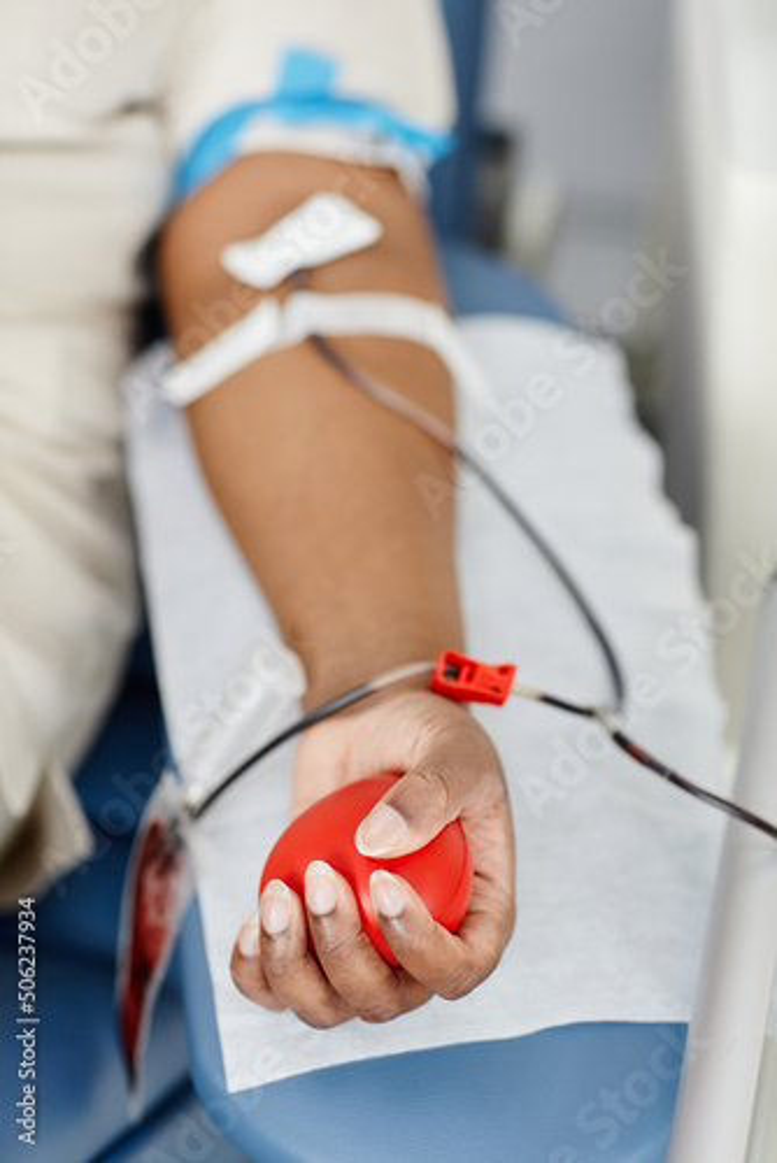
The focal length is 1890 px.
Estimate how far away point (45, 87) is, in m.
0.792
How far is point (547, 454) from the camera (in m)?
0.832
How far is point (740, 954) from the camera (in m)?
0.593
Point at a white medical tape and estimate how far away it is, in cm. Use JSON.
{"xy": [329, 324], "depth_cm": 81.3}
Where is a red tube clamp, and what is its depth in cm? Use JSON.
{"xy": [473, 680], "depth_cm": 65.2}
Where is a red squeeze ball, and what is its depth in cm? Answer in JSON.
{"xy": [357, 868], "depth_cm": 58.3}
